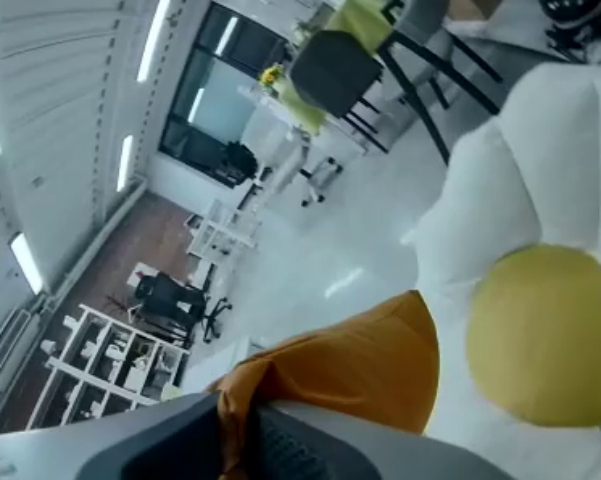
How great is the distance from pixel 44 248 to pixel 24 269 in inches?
39.86

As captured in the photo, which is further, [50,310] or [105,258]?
[105,258]

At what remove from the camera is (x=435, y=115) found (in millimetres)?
1381

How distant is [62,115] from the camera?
6.070 ft

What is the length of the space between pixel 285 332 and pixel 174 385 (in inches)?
109.55

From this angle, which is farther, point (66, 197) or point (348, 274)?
point (66, 197)

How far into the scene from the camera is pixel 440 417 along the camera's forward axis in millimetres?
443

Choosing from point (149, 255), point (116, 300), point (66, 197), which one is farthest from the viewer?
point (149, 255)

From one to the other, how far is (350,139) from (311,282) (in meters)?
1.090

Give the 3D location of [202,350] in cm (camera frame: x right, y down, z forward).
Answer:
(-132.2, 153.1, 297.4)

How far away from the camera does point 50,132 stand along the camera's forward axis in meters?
1.780

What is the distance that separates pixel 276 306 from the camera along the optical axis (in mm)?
1920

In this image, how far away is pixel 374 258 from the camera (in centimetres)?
128.4

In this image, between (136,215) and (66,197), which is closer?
(66,197)

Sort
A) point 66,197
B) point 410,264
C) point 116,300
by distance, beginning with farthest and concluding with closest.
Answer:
point 116,300 → point 66,197 → point 410,264

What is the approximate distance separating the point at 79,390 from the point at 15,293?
1.682 metres

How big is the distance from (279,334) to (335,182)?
1308mm

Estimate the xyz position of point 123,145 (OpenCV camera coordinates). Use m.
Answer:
(-2.763, -1.657, 3.252)

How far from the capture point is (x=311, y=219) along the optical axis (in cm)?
216.5

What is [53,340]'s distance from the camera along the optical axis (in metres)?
2.356

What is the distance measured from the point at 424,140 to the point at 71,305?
4914 millimetres

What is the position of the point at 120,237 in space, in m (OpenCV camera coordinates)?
(-3.439, -0.145, 3.923)

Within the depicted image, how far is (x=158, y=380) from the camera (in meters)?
2.934
